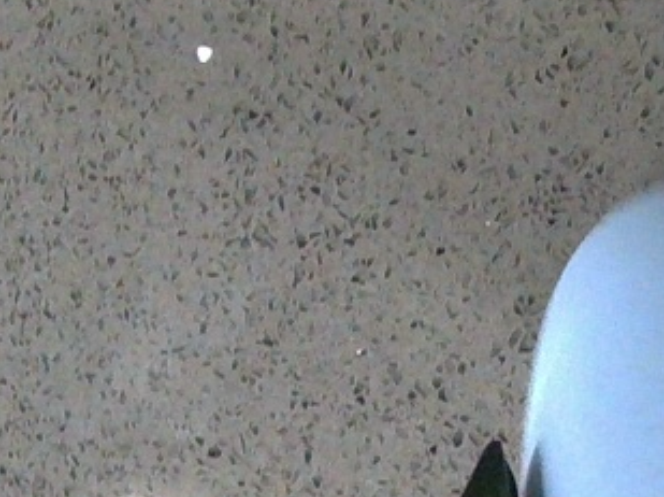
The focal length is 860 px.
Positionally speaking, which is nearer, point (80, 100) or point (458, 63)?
point (458, 63)

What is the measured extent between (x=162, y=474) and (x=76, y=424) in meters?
0.027

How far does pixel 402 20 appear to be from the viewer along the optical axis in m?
0.184

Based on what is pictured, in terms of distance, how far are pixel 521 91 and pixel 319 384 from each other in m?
0.078

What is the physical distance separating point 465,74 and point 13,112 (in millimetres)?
116

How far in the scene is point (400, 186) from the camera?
185 millimetres

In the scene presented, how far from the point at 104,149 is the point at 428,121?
8.2 cm

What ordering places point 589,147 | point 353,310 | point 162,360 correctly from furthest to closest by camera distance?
1. point 162,360
2. point 353,310
3. point 589,147

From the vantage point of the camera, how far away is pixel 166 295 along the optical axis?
21.0 centimetres

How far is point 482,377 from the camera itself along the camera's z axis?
179 mm

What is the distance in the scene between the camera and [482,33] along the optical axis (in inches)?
6.95

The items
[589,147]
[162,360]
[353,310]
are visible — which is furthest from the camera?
[162,360]

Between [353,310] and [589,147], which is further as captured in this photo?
[353,310]

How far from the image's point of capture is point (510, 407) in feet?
0.581

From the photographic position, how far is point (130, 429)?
0.710ft

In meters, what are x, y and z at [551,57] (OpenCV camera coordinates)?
(0.044, -0.039, 0.171)

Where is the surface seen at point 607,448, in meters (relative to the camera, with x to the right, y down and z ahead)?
(0.026, 0.019, 0.078)

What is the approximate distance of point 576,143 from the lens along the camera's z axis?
0.556ft

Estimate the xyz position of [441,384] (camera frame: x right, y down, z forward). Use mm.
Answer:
(24, 29, 183)

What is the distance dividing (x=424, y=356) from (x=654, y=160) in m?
0.063

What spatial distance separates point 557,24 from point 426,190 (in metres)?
0.043

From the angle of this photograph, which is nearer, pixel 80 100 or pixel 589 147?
pixel 589 147

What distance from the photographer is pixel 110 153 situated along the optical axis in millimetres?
215
